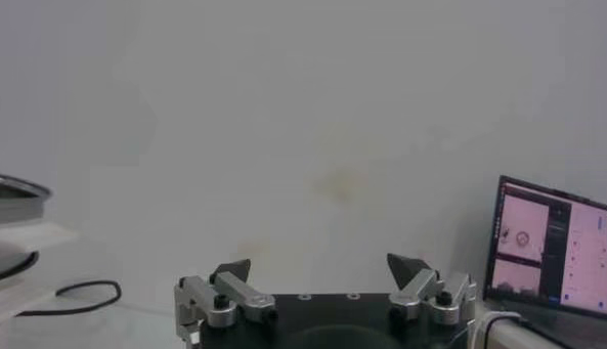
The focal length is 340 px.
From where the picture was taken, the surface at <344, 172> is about 27.7 inches away.
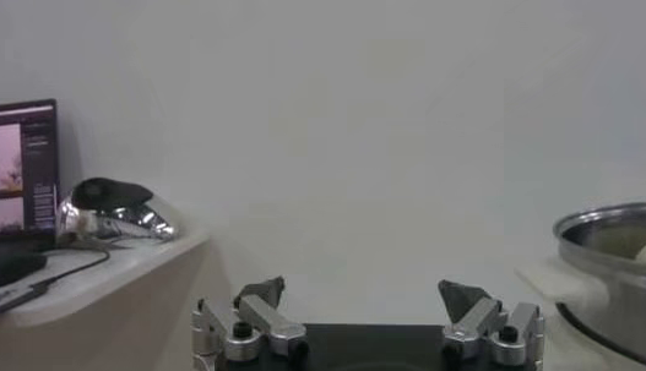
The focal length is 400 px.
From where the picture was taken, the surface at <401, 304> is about 27.2 inches away.
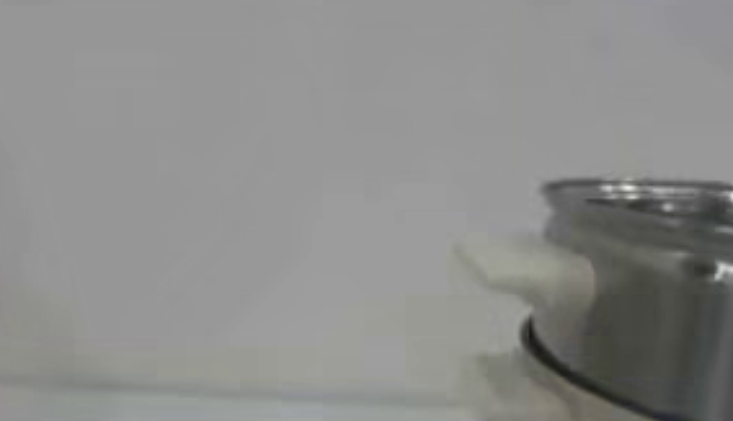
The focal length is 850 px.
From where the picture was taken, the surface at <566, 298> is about 13.7 inches away.
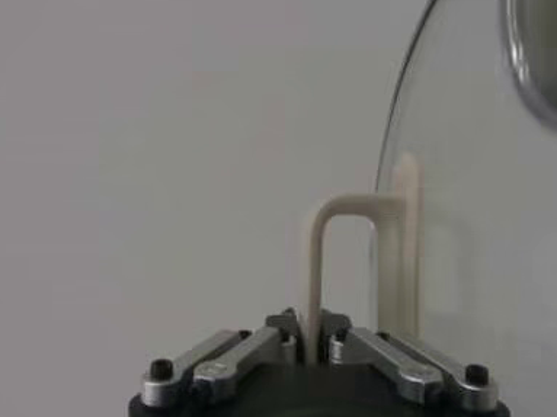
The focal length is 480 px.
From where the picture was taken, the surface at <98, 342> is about 22.2 inches away.
